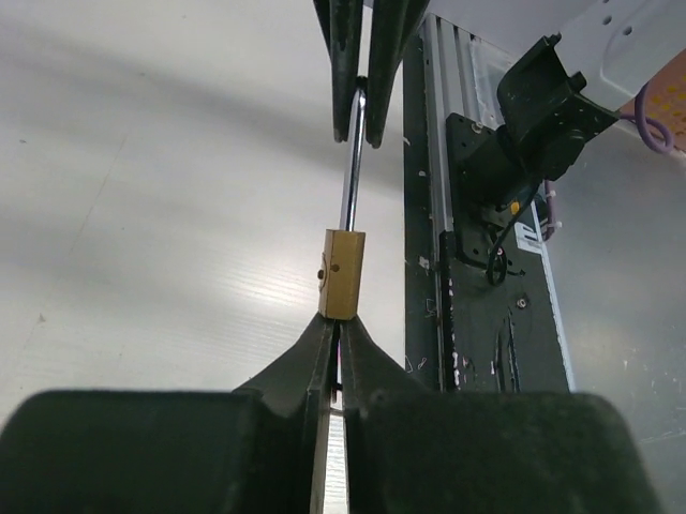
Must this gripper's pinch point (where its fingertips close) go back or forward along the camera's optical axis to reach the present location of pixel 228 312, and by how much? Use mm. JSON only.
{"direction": "forward", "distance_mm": 132}

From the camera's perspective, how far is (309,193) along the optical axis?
35.6 centimetres

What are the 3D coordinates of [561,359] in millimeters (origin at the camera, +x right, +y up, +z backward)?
(197, -88, -379)

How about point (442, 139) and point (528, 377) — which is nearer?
point (528, 377)

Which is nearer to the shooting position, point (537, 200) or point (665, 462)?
point (665, 462)

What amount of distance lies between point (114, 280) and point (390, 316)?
0.197m

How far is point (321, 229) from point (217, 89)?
160 millimetres

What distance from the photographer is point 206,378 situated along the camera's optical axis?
256 mm

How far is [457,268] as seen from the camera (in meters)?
0.380

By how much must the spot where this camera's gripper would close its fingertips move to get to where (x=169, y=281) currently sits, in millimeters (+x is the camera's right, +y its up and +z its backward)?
(-112, 7, -125)

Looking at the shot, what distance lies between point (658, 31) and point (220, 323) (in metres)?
0.348

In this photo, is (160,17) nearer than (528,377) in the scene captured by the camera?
No

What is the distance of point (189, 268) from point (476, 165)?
0.286m

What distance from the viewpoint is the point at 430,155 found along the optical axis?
46.7 cm

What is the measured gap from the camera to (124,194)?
0.950 feet

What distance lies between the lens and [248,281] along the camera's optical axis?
29.7 cm

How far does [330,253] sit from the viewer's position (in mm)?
121

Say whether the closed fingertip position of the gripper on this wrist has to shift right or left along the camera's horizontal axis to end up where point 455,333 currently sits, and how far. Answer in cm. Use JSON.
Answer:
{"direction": "right", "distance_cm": 9.5}

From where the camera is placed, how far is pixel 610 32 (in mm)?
288

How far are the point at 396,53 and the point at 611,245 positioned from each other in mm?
496

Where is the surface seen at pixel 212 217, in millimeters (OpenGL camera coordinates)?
(-99, 34, -309)

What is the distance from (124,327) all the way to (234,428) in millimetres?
252

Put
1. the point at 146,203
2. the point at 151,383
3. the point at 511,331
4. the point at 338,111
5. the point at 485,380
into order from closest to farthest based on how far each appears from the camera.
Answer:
the point at 338,111 < the point at 151,383 < the point at 146,203 < the point at 485,380 < the point at 511,331

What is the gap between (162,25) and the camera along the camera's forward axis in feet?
1.242

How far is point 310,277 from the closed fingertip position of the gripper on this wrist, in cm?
17.2

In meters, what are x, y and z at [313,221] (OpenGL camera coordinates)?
(-0.026, 0.035, -0.345)

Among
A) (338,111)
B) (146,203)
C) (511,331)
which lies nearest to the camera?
(338,111)
